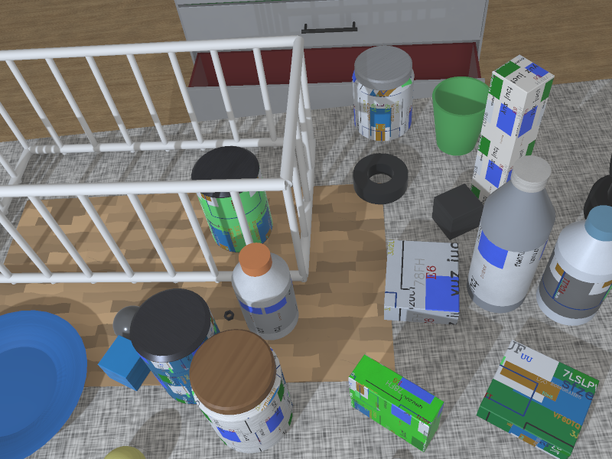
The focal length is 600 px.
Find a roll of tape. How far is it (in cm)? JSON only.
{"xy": [383, 189], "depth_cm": 72.5}
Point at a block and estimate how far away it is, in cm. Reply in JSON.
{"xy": [457, 211], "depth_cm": 67.0}
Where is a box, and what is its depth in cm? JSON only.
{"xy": [422, 282], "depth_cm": 63.2}
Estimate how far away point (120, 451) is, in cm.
54.9
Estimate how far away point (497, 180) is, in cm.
67.1
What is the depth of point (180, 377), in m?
0.550
